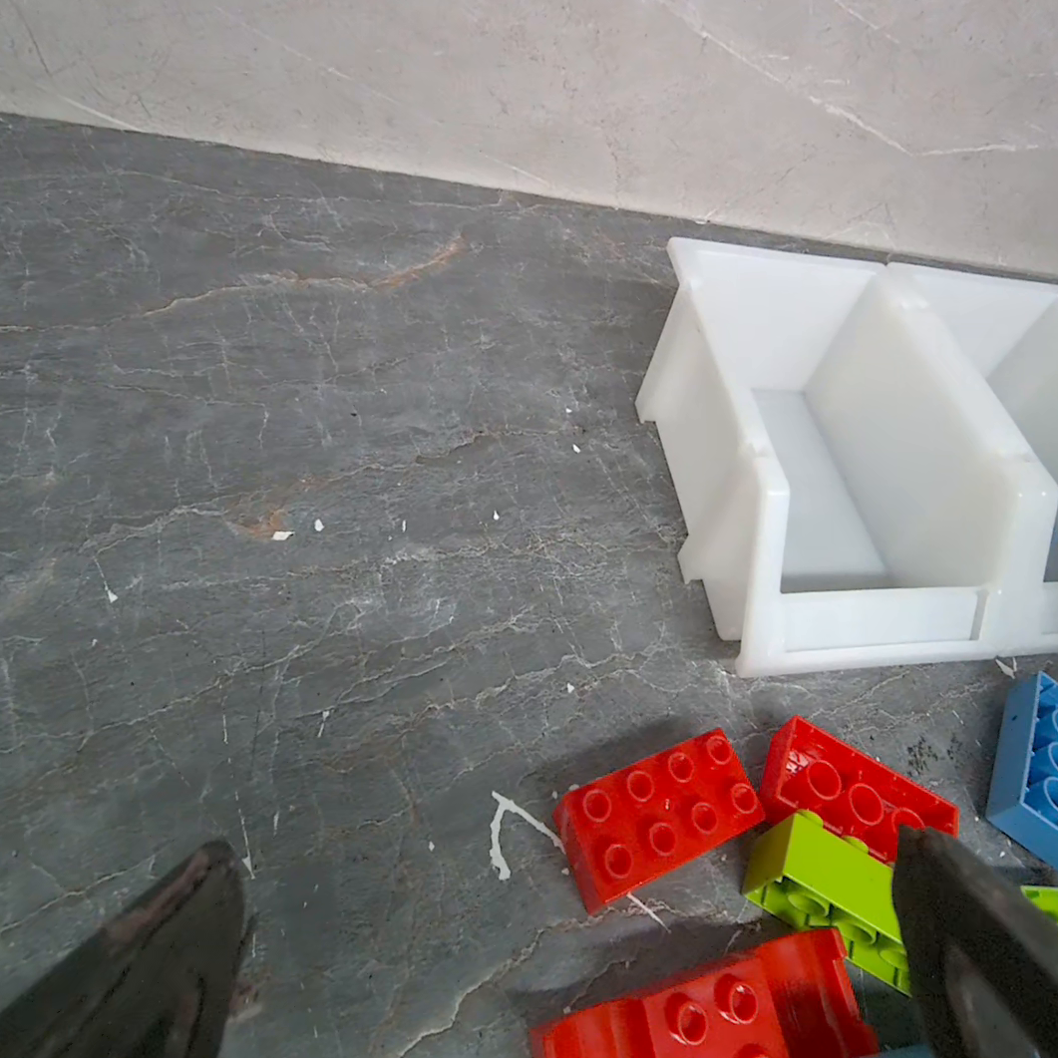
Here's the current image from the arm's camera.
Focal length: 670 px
The distance of the green brick at pixel x=814, y=881 from the red two-by-four brick at pixel x=674, y=806 is about two inches.
Comparing how far the blue two-by-four studded plastic brick at pixel x=1053, y=744 and the green brick at pixel x=814, y=881 are from the camera, the nearer is the green brick.
Measured from the camera, the red two-by-four brick at pixel x=674, y=806 is nine inches away.
